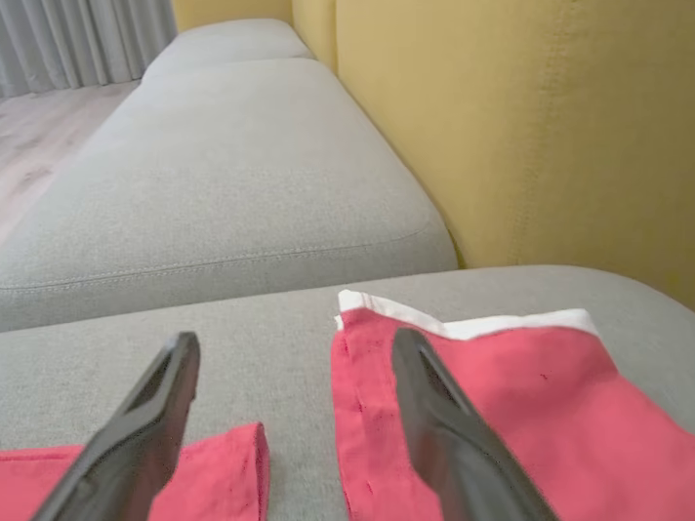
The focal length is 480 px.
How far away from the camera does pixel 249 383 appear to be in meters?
0.283

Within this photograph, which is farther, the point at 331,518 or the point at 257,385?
the point at 257,385

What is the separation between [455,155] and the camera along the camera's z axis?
0.588m

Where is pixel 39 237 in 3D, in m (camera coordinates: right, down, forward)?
(-0.360, -0.029, 0.529)

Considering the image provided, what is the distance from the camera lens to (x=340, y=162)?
65.7 centimetres

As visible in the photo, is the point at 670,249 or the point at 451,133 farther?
the point at 451,133

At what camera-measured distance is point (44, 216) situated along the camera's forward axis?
1.864 feet

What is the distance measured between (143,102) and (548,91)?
0.851m

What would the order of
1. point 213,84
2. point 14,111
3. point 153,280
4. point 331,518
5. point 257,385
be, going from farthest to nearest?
point 14,111 > point 213,84 > point 153,280 > point 257,385 > point 331,518

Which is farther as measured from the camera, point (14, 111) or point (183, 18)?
point (14, 111)

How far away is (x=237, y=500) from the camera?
21.0cm

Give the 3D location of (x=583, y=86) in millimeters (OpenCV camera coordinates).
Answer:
(194, -143, 436)

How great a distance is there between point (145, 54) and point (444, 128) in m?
3.193

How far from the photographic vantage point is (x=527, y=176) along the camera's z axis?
491 millimetres

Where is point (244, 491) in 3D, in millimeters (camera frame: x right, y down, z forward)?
(-48, 109, 213)

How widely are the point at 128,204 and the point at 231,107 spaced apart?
0.391 metres

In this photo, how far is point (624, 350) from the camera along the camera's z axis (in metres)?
0.324

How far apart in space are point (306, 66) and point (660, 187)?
95.9 cm

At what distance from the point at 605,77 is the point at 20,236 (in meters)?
0.619

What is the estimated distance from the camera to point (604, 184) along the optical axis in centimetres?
47.7

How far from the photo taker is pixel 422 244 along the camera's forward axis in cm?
54.9

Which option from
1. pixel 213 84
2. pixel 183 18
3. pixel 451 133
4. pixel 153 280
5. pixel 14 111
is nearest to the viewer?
pixel 153 280

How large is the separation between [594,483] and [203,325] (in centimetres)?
26.1
